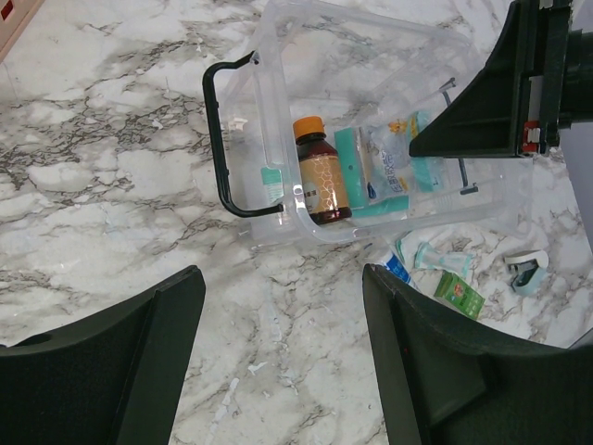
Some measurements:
Q: Relative to the gripper's fingertips, what are the x, y and z of the brown bottle? Camera axes x right, y down, z forward; units m.
A: 0.031, -0.044, 0.171
